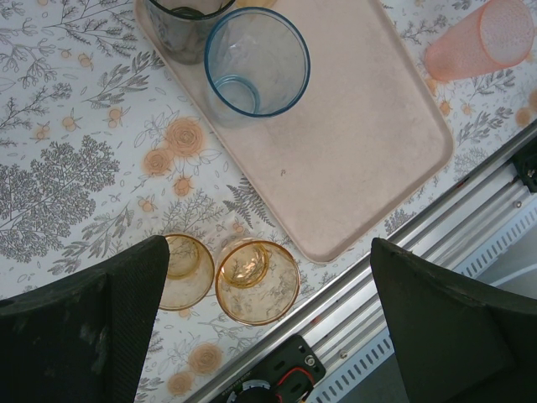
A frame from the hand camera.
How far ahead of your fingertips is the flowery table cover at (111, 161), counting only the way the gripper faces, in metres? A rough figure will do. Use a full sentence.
Looking down the gripper's axis, the fingertips are behind the flowery table cover at (111, 161) by 0.18 m.
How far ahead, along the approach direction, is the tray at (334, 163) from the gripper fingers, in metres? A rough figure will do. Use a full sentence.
The along-axis distance from the fingertips to the tray at (334, 163) works out to 0.23 m.
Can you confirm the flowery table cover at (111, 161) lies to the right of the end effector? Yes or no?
No.
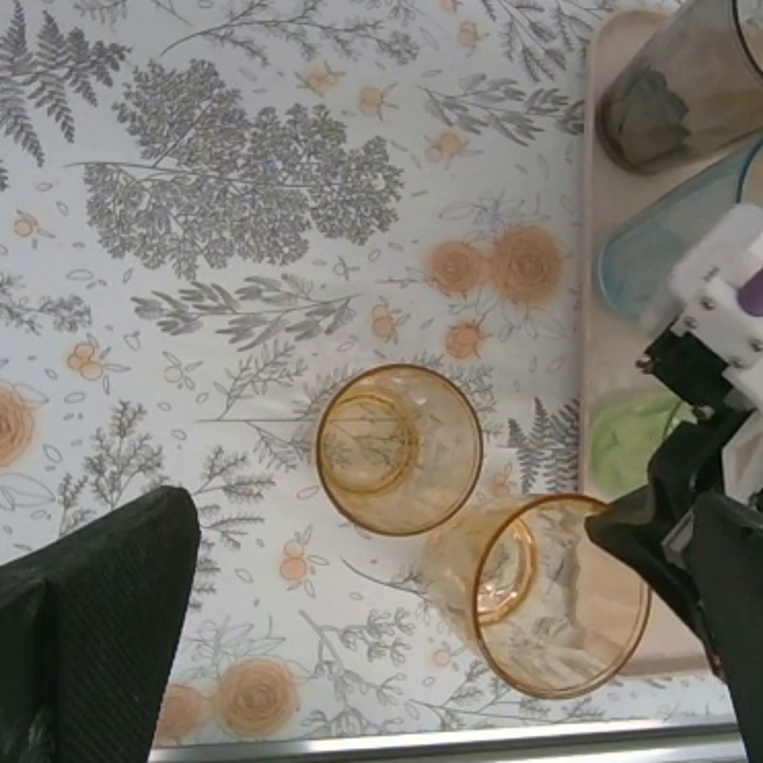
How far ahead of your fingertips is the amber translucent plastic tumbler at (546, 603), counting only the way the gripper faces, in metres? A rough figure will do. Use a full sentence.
Looking down the gripper's axis, the fingertips are behind the amber translucent plastic tumbler at (546, 603) by 0.12 m.
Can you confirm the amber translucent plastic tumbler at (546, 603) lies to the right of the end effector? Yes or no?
Yes.
